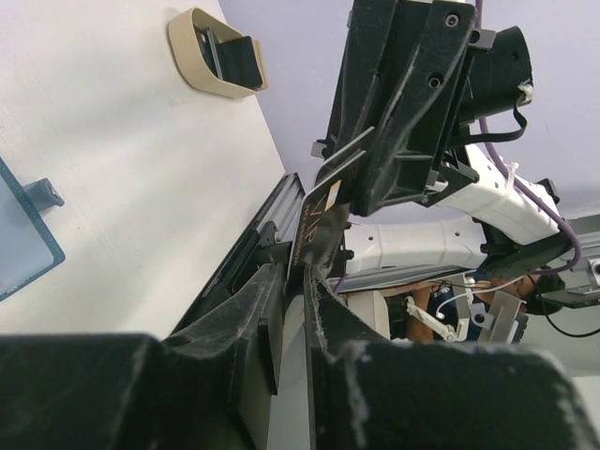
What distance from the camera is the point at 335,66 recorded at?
71.5 cm

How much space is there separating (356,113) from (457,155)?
0.21 meters

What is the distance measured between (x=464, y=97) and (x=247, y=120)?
0.46m

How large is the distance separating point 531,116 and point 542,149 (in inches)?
2.97

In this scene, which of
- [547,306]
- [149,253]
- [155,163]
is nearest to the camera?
[149,253]

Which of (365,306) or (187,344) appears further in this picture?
(365,306)

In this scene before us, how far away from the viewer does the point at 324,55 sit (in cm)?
70.6

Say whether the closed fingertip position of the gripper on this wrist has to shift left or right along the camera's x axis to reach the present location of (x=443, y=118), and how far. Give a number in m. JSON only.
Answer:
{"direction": "right", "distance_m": 0.080}

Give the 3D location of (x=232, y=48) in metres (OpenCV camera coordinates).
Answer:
(-0.116, -0.293, 0.593)

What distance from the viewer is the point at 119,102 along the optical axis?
0.38 meters

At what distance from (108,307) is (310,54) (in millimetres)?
595

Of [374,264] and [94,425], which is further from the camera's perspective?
[374,264]

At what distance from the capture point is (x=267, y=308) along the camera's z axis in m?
0.09

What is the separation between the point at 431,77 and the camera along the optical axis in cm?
18.1

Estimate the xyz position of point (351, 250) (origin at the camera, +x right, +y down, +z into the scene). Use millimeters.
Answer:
(64, 30, 503)

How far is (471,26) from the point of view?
178 millimetres

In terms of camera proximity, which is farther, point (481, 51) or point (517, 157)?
point (517, 157)

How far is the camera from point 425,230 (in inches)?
20.16

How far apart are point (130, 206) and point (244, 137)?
0.31 meters

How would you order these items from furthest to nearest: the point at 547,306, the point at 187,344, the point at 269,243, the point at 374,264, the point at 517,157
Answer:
the point at 517,157, the point at 547,306, the point at 269,243, the point at 374,264, the point at 187,344

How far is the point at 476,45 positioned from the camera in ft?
0.65

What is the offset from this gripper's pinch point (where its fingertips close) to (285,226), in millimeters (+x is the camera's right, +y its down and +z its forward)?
(-32, -20, 572)

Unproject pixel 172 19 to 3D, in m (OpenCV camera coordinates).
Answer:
(-0.174, -0.278, 0.482)

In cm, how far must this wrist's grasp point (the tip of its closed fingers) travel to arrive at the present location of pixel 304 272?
1.9

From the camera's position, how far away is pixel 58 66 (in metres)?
0.32

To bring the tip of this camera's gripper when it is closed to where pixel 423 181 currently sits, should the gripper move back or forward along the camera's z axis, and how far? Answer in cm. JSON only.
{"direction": "forward", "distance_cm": 6.0}

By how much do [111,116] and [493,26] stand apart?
0.64 m
